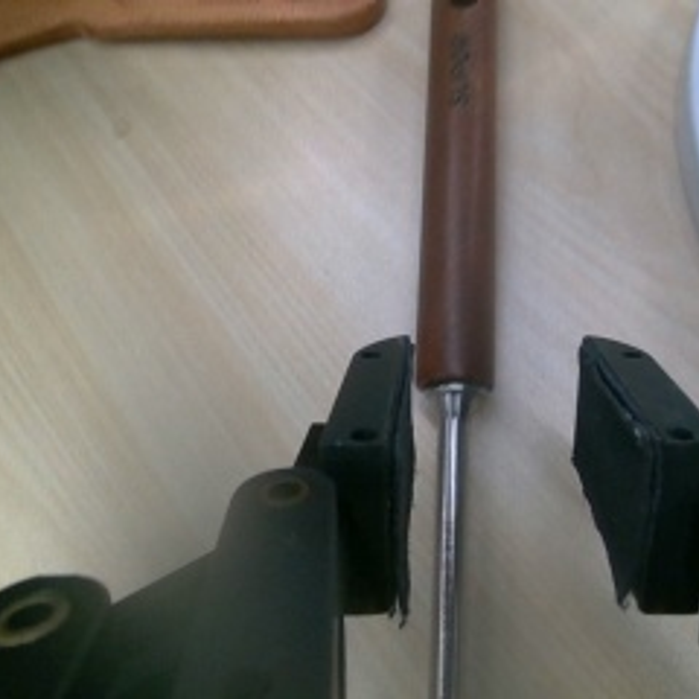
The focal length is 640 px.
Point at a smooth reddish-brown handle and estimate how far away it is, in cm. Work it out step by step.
Pixel: (458, 208)
Opposite edges: (423, 195), (493, 195)
Size in the image = 493 - 423 = 70 px
Real size ≈ 1.6 cm
Depth = focal length · real size / size in the image = 640 · 1.6 / 70 = 14.6 cm
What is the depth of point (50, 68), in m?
0.20
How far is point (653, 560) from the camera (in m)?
0.07
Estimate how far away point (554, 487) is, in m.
0.14
